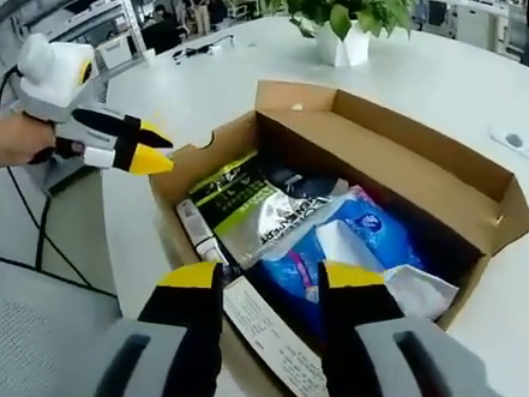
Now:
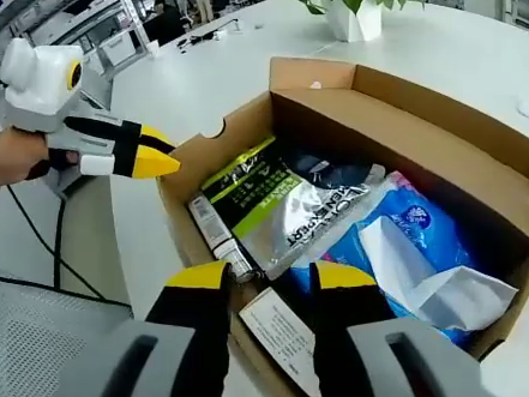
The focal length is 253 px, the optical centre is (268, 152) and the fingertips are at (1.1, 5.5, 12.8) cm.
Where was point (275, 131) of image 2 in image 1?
[257, 146]
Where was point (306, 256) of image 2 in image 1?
[275, 252]
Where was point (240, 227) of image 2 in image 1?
[220, 227]
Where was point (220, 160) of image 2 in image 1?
[207, 168]
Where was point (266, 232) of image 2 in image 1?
[243, 232]
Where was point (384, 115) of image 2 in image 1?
[357, 137]
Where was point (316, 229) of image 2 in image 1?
[285, 231]
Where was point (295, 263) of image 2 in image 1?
[265, 256]
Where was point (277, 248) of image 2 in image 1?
[251, 245]
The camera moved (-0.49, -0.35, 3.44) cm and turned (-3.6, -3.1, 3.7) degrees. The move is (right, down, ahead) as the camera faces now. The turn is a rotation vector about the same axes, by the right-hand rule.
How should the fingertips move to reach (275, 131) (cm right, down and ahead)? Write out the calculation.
Match in image 1: (257, 146)
Lens distortion: small
Corrected for the turn = (257, 146) rotated by (3.6, 3.1, -3.7) degrees = (270, 130)
Disparity in x = 270 − 275 = -5 px, too small to triangulate
Estimated depth ≈ 29.8 cm
Right of the camera = (x − centre x) × depth / focal length = (275 − 268) × 29.8 / 253 = 0.8 cm
Down from the camera = (y − centre y) × depth / focal length = (131 − 152) × 29.8 / 253 = -2.5 cm
Offset = (right, down, depth) − fingertips = (0.8, -2.5, 29.8) − (1.1, 5.5, 12.8) = (-0.3, -8.0, 17.0) cm
Is that point where the fingertips would close? no
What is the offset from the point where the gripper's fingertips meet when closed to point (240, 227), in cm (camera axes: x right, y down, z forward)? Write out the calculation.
Match in image 1: (220, 227)
Lens distortion: too large to triangulate
Estimated depth ≈ 21.5 cm
Right of the camera ≈ -2.5 cm
Down from the camera ≈ 6.6 cm
Offset = (right, down, depth) − fingertips = (-2.5, 6.6, 21.5) − (1.1, 5.5, 12.8) = (-3.6, 1.1, 8.7) cm
Is that point where the fingertips would close? no
